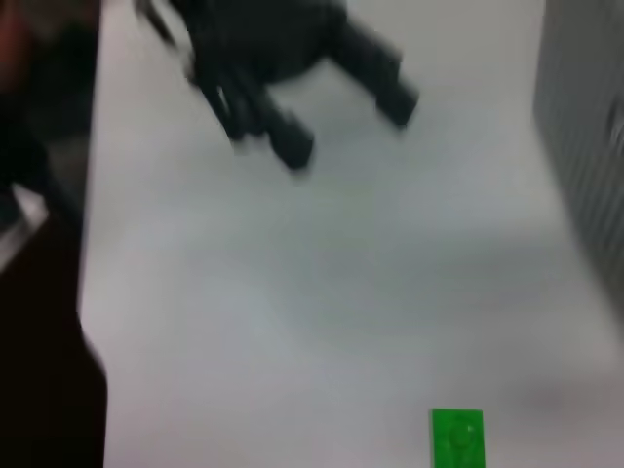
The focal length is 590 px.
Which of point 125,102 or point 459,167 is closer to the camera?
point 459,167

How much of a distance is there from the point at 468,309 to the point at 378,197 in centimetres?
10.0

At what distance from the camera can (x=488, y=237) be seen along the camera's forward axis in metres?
0.375

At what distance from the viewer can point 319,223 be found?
40.2cm

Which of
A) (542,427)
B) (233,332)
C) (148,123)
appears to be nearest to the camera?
(542,427)

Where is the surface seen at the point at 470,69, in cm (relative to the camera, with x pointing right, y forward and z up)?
(11.9, 46.3, 12.9)

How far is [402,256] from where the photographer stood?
37.8 centimetres

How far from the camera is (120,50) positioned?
538 millimetres

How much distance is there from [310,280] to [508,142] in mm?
170

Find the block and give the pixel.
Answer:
(456, 438)

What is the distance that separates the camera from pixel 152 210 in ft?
1.421

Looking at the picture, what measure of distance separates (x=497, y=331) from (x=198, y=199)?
22.6cm

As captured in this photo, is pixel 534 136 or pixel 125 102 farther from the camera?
pixel 125 102

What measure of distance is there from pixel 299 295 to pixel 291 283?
1.1cm

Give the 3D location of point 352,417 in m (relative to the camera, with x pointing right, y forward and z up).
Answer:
(0.019, 0.330, -0.102)

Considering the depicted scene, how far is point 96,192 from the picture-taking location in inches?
17.81

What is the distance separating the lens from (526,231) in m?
0.374

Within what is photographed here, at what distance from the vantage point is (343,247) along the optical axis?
0.389 meters
